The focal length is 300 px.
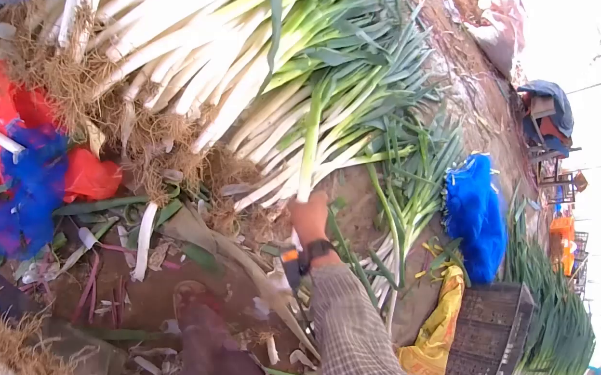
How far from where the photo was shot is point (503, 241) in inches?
50.79

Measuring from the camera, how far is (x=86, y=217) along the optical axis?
0.49m

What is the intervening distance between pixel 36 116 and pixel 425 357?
3.951 feet

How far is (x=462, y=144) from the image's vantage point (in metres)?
1.10

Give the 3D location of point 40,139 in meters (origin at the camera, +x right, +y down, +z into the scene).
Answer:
(-0.479, -0.099, 0.391)

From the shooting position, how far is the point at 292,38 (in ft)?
1.83

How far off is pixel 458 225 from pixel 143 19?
3.526 ft

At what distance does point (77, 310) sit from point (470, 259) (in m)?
1.24

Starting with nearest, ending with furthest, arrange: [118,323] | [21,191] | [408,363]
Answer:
[21,191] < [118,323] < [408,363]

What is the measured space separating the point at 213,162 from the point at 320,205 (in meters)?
0.24

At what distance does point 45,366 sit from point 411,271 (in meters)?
0.96

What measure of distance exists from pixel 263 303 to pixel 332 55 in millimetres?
647

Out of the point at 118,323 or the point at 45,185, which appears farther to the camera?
the point at 118,323

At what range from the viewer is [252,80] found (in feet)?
1.81

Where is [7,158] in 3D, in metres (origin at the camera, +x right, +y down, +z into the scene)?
(-0.554, -0.067, 0.358)

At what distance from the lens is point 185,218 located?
546 millimetres

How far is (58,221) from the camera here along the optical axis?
0.46m

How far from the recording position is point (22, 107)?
37.5cm

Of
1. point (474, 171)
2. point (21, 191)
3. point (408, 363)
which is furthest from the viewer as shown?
point (474, 171)

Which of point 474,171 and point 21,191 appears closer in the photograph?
point 21,191

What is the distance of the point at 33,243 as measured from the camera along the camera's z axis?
39.9 centimetres

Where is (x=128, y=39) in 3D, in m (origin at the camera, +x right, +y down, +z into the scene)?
(-0.210, -0.196, 0.298)
